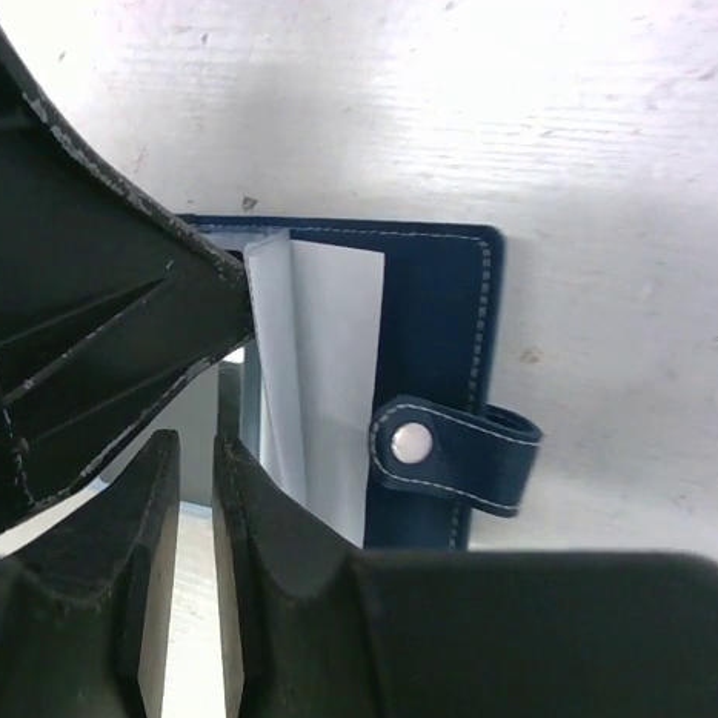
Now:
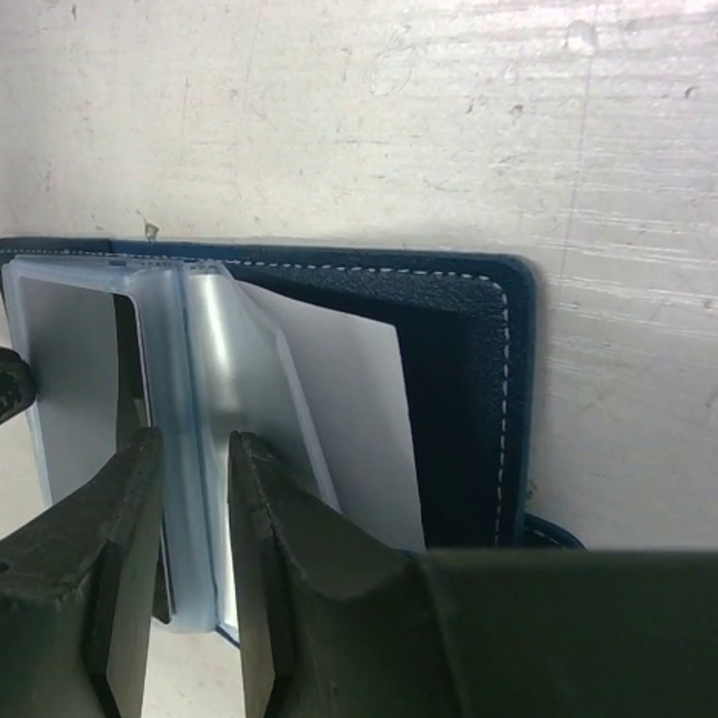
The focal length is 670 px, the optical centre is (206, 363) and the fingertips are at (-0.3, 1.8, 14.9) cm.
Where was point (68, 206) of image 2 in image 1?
[159, 182]
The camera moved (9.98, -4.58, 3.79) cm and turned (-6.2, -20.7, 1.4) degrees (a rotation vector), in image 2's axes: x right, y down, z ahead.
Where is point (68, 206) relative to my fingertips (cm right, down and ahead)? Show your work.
In image 1: (159, 182)
Lens distortion: small
Corrected for the turn = (159, 182) rotated by (6.2, 20.7, -1.4) degrees = (404, 90)
Disparity in x = 404 − 68 = 336 px
Pixels from centre = 404 − 206 = 198 px
Depth = (focal length × move right − pixels from centre × move ahead) / disparity = (670 × 9.98 − 198 × 3.79) / 336 = (6686.6 − 750.42) / 336 = 5936.18 / 336 = 17.7 cm
Right of the camera = (x − centre x) × depth / focal length = (68 − 206) × 17.7 / 670 = -3.6 cm
Down from the camera = (y − centre y) × depth / focal length = (206 − 363) × 17.7 / 670 = -4.1 cm
From the fingertips = (right, down, depth) − fingertips = (-3.6, -4.1, 17.7) − (-0.3, 1.8, 14.9) = (-3.3, -5.9, 2.8) cm
Between the fingers? no
